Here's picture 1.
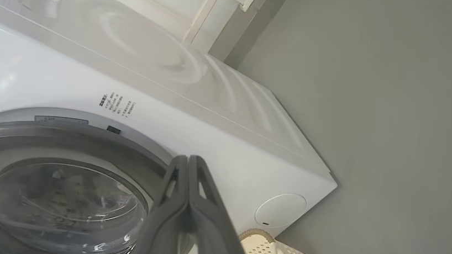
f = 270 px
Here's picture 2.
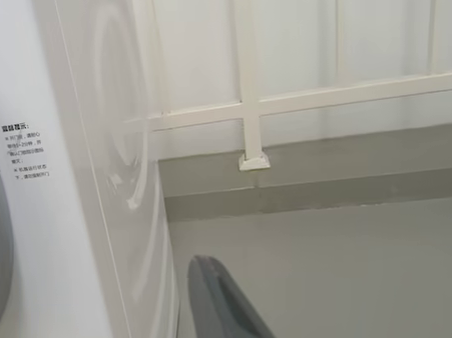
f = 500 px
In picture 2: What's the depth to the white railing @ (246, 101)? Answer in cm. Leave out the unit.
110.4
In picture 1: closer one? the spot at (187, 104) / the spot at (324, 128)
spot at (187, 104)
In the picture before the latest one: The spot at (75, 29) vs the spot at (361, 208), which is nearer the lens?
spot at (75, 29)
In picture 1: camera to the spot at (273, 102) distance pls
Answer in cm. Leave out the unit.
72.6
